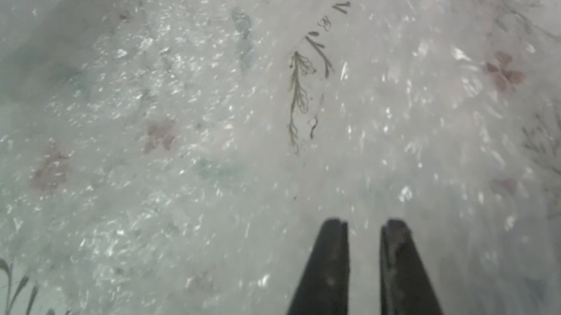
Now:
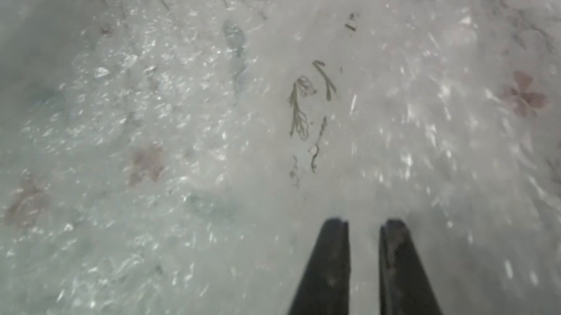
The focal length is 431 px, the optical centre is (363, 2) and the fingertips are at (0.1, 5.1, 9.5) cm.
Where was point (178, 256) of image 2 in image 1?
[188, 210]
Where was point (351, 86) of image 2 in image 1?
[347, 66]
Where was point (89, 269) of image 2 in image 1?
[108, 222]
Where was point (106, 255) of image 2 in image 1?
[123, 209]
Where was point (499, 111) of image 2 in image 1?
[480, 86]
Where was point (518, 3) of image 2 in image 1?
out of view
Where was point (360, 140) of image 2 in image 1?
[354, 112]
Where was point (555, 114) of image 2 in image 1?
[531, 89]
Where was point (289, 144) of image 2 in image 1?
[290, 114]
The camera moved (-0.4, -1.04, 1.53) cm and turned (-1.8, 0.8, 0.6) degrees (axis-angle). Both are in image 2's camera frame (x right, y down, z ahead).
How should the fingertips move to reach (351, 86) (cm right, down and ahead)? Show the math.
Same point in image 1: (347, 66)
Lens distortion: small
With the camera's turn undone = (347, 66) rotated by (1.8, -0.8, -0.6) degrees = (342, 52)
Shift in y = 52 − 86 = -34 px
Pixels from centre = 52 − 2 = 50 px
Depth = (focal length × move down − pixels from centre × move ahead) ÷ shift = (431 × (-1.04) − 50 × 1.53) ÷ (-34) = (-448.24 − 76.5) ÷ (-34) = -524.74 ÷ (-34) = 15.4 cm
Right of the camera ≈ -0.4 cm
Down from the camera ≈ 2.8 cm
From the fingertips = (right, down, depth) − fingertips = (-0.4, 2.8, 15.4) − (0.1, 5.1, 9.5) = (-0.5, -2.3, 5.9) cm
Between the fingers? no
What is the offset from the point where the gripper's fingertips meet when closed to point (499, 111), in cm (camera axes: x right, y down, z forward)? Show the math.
Same point in image 1: (480, 86)
Lens distortion: small
With the camera's turn undone = (480, 86) rotated by (1.8, -0.8, -0.6) degrees = (474, 71)
Shift in y = 71 − 111 = -40 px
Pixels from centre = 71 − 2 = 69 px
Depth = (focal length × move down − pixels from centre × move ahead) ÷ shift = (431 × (-1.04) − 69 × 1.53) ÷ (-40) = (-448.24 − 105.57) ÷ (-40) = -553.81 ÷ (-40) = 13.8 cm
Right of the camera ≈ 4.3 cm
Down from the camera ≈ 3.2 cm
From the fingertips = (right, down, depth) − fingertips = (4.3, 3.2, 13.8) − (0.1, 5.1, 9.5) = (4.2, -1.9, 4.3) cm
Between the fingers? no
